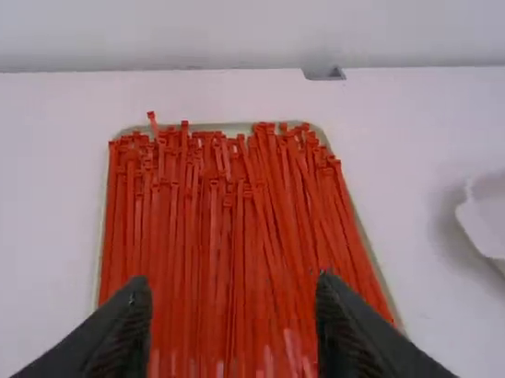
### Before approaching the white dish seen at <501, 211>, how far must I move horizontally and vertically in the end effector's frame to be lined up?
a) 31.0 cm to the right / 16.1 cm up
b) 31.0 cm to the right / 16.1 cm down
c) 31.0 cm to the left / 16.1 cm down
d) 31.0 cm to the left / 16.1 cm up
b

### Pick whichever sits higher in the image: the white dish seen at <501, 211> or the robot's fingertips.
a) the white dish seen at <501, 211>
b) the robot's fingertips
a

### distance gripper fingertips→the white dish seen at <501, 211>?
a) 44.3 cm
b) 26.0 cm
a

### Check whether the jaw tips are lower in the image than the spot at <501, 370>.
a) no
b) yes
a

